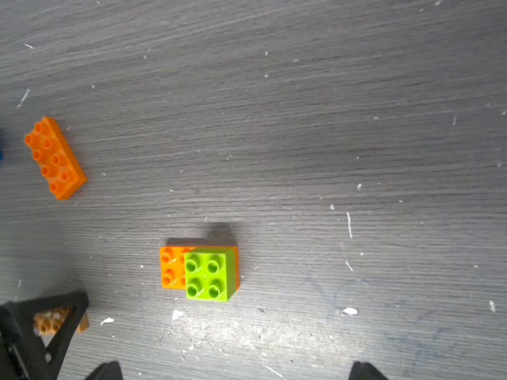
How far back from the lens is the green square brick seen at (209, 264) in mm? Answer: 190
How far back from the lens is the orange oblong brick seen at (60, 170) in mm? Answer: 249
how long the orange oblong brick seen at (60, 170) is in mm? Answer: 68
